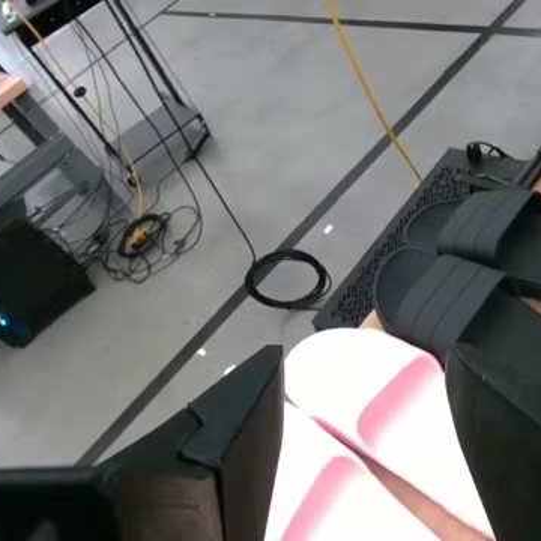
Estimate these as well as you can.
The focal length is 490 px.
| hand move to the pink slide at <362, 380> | Right: 2.5 centimeters / down: 15.6 centimeters / forward: 23.9 centimeters |
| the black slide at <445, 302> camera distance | 40.9 centimeters |
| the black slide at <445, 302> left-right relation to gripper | Right |
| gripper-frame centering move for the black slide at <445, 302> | Right: 9.6 centimeters / down: 10.6 centimeters |
